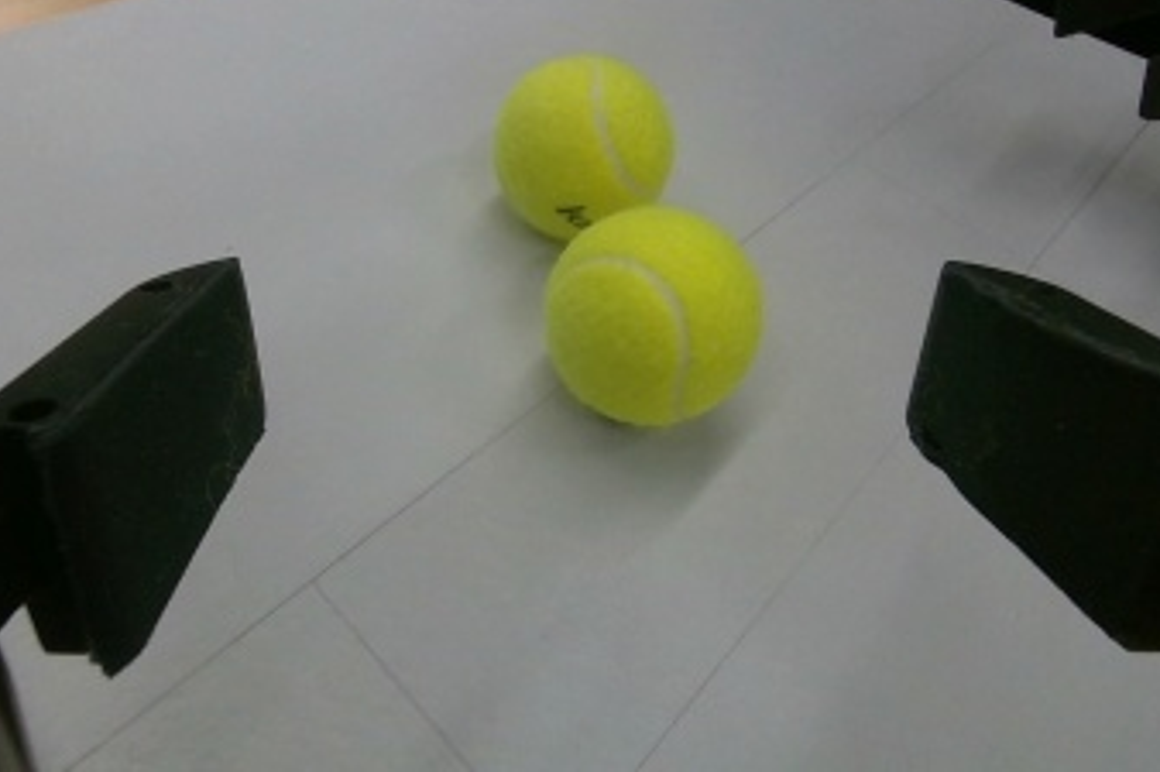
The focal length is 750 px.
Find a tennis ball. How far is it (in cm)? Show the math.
Position in the image: (653, 293)
Endpoints: (653, 207), (653, 423)
Size in the image = 423 - 207 = 216 px
Physical size ~ 6.2 cm
Depth = focal length * physical size / size in the image = 750 * 6.2 / 216 = 21.5 cm
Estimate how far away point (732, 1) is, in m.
0.43
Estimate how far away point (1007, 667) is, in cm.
21.1
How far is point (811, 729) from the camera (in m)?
0.19
